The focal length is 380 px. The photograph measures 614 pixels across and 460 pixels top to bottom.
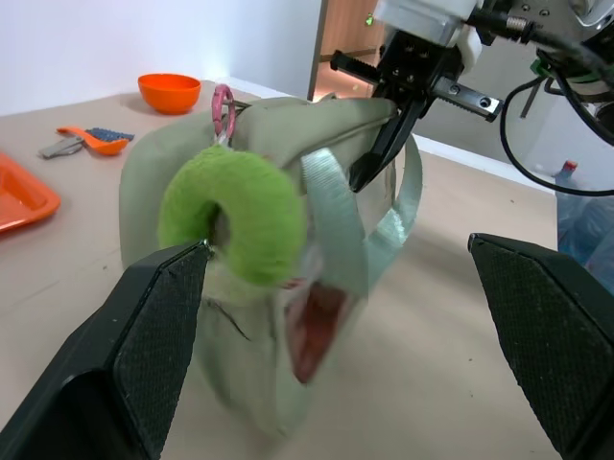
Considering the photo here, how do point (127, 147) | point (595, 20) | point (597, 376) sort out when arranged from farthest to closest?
point (127, 147)
point (595, 20)
point (597, 376)

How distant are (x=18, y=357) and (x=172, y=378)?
0.791 feet

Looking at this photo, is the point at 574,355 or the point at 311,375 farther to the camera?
the point at 311,375

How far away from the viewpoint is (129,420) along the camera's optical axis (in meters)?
0.061

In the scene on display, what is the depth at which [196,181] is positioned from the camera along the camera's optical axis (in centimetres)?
12.4

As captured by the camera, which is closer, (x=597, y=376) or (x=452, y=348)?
(x=597, y=376)

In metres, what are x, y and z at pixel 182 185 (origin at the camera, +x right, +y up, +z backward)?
(-0.043, 0.016, -0.127)

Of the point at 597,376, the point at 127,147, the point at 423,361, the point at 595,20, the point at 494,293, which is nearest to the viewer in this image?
the point at 597,376

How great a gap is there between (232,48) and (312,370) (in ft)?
2.861

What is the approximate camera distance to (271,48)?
0.988 m

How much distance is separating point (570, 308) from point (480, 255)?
0.119 ft

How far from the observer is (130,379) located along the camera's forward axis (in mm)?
61

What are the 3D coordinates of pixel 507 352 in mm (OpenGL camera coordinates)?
(45, -28, -87)

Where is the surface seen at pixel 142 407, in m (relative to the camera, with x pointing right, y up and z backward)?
(-0.029, -0.030, -0.064)

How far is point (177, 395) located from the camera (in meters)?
0.080

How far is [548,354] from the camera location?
7.2 cm

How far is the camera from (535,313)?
0.247 ft

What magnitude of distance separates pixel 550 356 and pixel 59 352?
0.281 ft

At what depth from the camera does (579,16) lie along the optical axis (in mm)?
227

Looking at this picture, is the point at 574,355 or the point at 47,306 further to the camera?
the point at 47,306

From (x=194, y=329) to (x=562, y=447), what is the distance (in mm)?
79

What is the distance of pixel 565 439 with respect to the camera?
6.8 centimetres

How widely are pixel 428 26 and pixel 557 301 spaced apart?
18.7 cm
